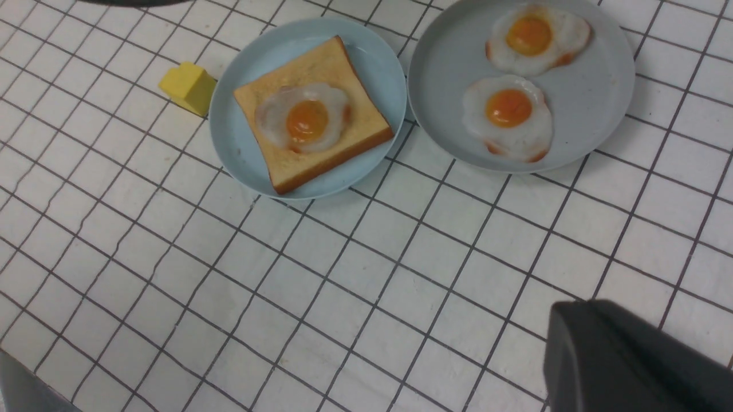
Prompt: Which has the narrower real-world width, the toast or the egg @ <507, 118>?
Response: egg

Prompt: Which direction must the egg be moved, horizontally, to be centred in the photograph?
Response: left

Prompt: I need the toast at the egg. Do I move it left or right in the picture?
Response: right

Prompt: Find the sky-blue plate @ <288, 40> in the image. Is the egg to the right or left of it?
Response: right

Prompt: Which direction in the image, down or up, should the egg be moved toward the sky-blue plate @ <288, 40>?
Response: up

